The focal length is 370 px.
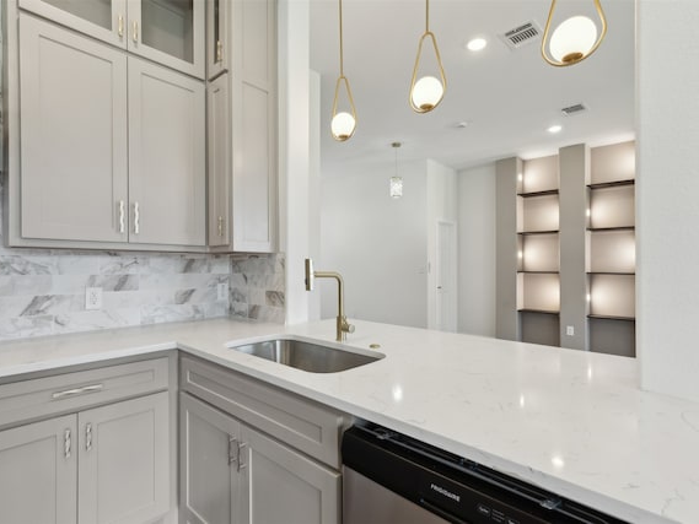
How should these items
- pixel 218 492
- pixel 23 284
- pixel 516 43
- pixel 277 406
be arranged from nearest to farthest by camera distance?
pixel 277 406 < pixel 218 492 < pixel 23 284 < pixel 516 43

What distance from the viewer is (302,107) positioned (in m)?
2.24

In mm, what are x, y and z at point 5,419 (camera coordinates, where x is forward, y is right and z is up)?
(1336, -1263, -576)

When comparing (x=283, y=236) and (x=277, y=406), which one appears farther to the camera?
(x=283, y=236)

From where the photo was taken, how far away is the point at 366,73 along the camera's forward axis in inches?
127

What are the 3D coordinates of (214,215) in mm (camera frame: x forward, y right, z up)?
(2127, -785, 271)

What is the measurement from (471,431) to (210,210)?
185 cm

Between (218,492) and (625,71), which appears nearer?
(218,492)

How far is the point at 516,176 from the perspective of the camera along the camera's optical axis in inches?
224

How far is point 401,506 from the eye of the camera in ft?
2.87

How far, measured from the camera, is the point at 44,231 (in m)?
1.61

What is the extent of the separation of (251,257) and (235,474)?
1.34 m

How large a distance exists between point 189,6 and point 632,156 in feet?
17.7

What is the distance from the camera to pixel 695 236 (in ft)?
3.13

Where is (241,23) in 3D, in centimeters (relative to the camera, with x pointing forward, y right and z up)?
(204, -60, 133)

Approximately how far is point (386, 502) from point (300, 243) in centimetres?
157

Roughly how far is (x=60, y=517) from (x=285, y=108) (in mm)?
2191

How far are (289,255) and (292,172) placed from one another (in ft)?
1.64

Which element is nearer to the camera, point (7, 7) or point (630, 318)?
point (7, 7)

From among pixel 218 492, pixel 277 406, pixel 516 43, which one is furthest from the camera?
pixel 516 43

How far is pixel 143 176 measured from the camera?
1.91 m

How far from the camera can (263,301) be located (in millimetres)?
2333

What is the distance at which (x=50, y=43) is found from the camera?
1626mm
